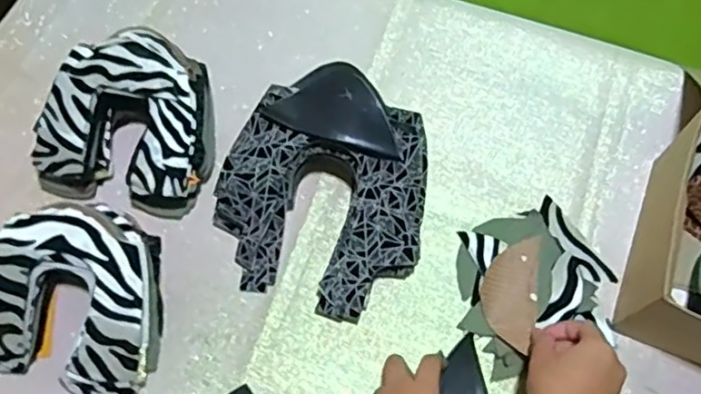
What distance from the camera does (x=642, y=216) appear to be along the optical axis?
0.617 meters

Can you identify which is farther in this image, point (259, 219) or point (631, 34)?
point (631, 34)

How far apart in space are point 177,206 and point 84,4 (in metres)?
0.310

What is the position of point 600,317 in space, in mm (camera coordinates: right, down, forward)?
(232, 112, 579)

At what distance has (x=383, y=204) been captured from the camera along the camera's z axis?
0.578 meters

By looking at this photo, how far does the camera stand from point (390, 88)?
2.259 ft

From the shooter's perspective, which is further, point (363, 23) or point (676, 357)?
point (363, 23)

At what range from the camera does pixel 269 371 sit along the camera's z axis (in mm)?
567

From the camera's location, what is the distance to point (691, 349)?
1.856 ft

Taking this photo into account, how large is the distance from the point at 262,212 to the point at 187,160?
0.092 meters

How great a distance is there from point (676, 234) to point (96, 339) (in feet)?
1.602

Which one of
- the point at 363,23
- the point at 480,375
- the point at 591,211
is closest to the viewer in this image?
the point at 480,375

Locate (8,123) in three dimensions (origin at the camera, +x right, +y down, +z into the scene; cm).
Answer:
(-36.6, -7.9, 66.8)

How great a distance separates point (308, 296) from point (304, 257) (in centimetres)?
3.9

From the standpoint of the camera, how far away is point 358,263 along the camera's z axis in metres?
0.567

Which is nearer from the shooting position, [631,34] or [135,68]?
[135,68]

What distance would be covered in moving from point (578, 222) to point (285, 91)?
318 mm

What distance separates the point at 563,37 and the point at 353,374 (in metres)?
0.443

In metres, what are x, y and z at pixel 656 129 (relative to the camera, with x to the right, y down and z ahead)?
(0.328, -0.073, 0.668)

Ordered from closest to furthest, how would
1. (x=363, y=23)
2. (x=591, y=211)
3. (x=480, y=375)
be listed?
(x=480, y=375) < (x=591, y=211) < (x=363, y=23)

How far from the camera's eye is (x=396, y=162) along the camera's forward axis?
0.568 metres

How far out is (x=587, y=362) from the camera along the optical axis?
0.479 meters

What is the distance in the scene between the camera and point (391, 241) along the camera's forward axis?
576mm
